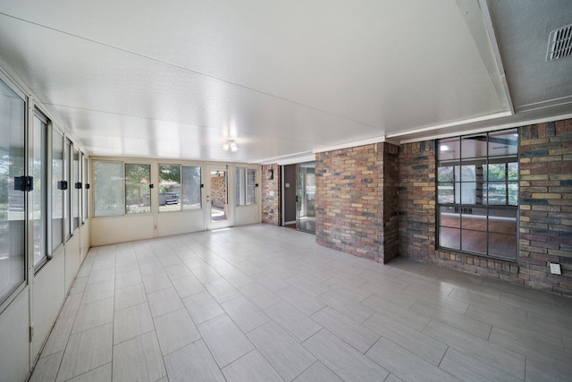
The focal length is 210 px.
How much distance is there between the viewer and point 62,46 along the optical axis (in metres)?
1.30

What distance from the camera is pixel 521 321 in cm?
219

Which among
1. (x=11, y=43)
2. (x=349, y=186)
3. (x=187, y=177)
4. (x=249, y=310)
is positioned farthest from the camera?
(x=187, y=177)

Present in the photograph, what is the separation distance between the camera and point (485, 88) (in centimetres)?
194

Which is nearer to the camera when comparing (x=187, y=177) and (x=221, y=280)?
(x=221, y=280)

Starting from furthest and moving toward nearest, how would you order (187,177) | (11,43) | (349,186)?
(187,177)
(349,186)
(11,43)

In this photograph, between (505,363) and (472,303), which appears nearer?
(505,363)

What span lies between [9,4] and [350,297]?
3.55 meters

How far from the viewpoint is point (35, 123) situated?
2027 mm

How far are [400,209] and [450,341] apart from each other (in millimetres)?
2554

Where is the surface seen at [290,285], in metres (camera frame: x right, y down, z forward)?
(0.06, 1.38, 3.02)

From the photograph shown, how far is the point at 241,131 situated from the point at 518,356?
3.89 m

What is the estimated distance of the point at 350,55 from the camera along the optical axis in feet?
4.70

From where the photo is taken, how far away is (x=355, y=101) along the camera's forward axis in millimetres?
2209

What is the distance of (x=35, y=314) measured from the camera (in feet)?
5.91

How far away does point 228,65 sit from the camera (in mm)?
1528

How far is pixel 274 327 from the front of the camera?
6.98ft

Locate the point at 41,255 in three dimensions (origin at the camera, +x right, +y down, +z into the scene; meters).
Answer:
(-2.50, 0.66, 2.12)

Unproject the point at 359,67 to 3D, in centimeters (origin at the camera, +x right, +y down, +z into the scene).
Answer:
(56, -93, 157)

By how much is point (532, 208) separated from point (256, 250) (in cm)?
455

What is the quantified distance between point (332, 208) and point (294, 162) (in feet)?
8.78

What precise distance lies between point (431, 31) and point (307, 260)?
11.9 feet

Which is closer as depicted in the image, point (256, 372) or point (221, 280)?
point (256, 372)
